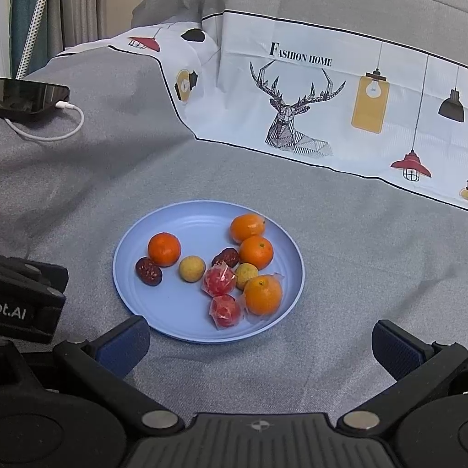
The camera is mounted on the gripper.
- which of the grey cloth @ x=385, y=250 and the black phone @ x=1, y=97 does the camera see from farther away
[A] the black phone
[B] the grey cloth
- B
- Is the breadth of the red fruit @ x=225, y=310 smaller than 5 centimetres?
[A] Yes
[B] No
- A
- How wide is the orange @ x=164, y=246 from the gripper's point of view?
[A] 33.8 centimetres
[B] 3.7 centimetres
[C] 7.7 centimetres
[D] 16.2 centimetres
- B
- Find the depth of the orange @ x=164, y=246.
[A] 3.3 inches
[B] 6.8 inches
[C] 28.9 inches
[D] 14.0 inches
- D
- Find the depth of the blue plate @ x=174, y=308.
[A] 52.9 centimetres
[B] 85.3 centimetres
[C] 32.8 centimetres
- C
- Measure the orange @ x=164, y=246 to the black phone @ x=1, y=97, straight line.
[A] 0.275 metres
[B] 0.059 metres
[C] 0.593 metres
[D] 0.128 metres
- A
